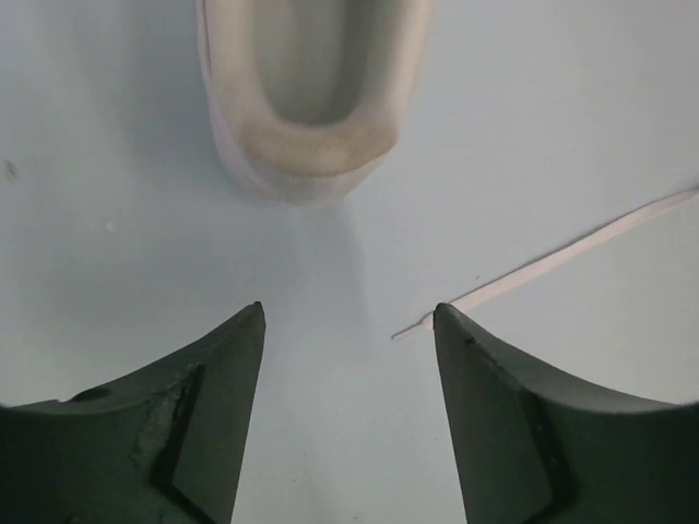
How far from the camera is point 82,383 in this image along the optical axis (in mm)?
216

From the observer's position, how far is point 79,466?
5.5 centimetres

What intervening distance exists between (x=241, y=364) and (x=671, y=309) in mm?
275

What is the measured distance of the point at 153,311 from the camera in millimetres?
216

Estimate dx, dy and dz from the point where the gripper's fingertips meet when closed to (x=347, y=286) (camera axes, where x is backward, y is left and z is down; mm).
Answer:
(-81, 1, -6)

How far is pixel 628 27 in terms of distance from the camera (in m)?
0.234

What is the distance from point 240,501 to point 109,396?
205 millimetres

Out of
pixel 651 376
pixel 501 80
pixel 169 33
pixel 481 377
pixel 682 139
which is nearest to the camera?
pixel 481 377

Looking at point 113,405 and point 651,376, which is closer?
point 113,405

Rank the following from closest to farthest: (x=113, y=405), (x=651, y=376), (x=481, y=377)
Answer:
1. (x=113, y=405)
2. (x=481, y=377)
3. (x=651, y=376)

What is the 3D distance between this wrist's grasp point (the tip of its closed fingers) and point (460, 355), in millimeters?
46

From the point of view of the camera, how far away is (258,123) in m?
0.107

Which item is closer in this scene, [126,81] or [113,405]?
[113,405]

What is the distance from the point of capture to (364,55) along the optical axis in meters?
0.137

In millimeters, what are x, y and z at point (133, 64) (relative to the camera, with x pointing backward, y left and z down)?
(-197, 102, -93)

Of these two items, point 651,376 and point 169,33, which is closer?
point 169,33

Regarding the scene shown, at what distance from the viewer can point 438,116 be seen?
0.224 m

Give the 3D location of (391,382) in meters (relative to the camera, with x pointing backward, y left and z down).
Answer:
(-0.244, -0.022, 0.067)

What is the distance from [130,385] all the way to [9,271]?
17.5 cm

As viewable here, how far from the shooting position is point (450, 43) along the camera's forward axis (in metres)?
0.219

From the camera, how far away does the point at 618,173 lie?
0.246m

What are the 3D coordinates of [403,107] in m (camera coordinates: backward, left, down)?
(-0.127, -0.015, -0.047)

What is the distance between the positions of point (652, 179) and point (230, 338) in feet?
0.858

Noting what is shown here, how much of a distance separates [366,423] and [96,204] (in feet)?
0.599

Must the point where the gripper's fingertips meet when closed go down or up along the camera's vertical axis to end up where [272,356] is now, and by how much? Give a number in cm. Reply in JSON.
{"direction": "down", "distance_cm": 3.1}

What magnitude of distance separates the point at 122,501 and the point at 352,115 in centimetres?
10.2

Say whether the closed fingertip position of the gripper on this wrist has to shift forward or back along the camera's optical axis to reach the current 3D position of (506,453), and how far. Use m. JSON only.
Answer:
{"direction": "back", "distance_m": 0.067}
